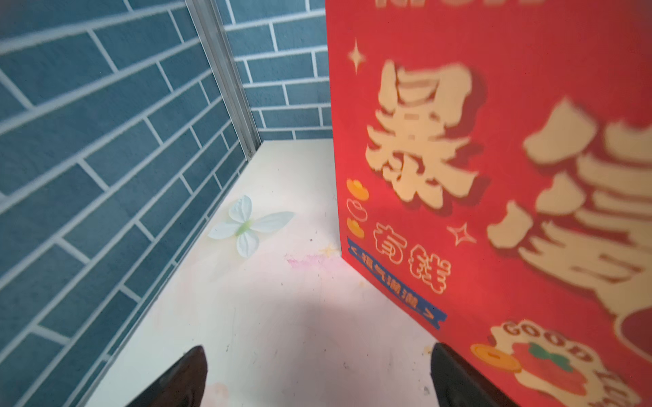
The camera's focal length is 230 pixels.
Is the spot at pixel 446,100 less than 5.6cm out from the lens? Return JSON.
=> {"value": false}
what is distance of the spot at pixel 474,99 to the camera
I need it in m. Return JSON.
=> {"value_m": 0.090}
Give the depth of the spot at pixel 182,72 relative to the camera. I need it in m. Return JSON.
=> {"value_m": 0.350}
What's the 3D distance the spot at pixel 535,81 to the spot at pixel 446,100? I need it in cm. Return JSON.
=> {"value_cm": 2.8}
